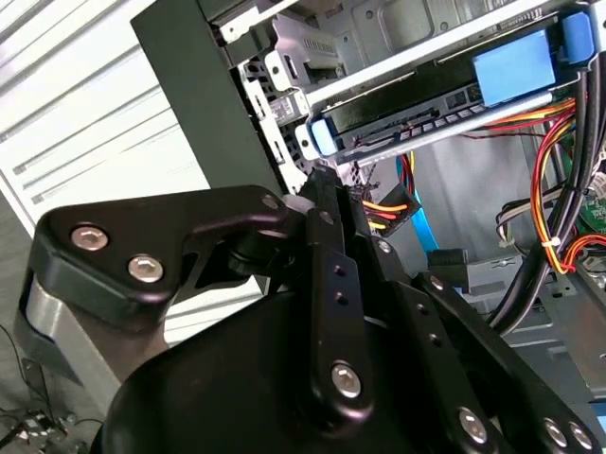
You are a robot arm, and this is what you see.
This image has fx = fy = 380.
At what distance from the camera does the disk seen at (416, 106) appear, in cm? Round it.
17
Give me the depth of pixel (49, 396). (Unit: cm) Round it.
211
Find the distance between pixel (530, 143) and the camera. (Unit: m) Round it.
0.29
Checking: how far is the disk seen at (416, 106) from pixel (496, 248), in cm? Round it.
22
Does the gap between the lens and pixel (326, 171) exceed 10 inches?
No.
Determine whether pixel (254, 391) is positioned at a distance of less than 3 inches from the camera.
Yes.
